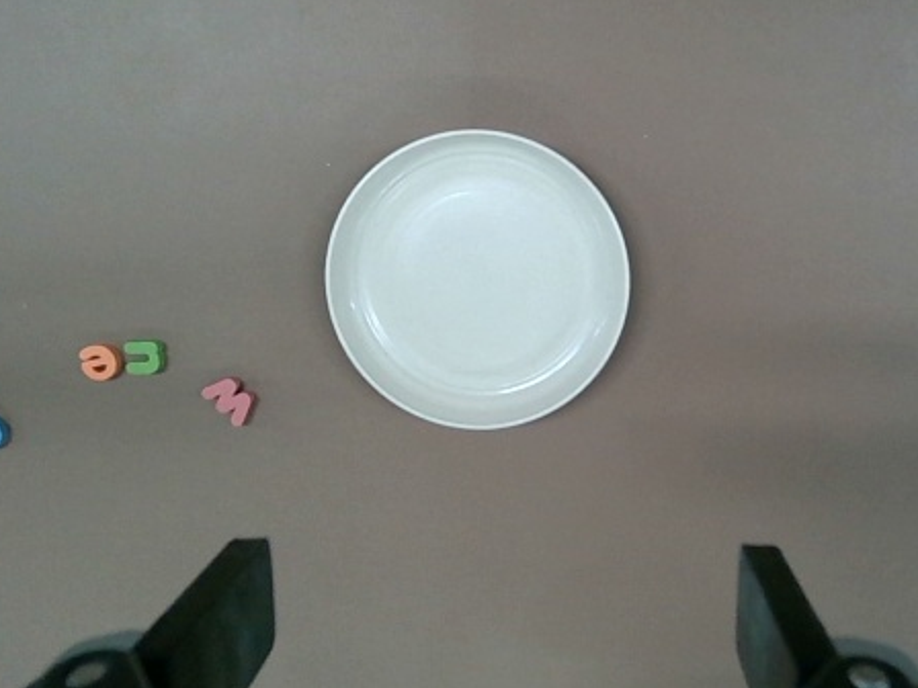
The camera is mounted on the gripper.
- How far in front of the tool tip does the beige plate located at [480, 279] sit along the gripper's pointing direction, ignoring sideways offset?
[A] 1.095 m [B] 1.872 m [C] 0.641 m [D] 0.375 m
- D
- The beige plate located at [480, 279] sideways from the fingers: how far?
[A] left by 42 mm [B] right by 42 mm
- A
